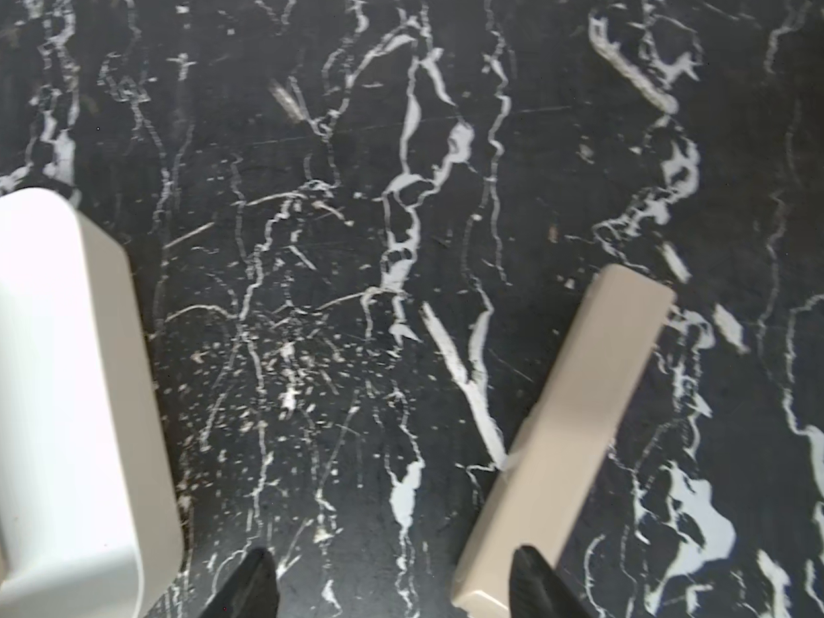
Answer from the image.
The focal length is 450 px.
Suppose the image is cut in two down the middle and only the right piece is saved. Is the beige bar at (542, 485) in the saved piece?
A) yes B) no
A
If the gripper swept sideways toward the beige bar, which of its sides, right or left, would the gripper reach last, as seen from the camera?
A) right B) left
A
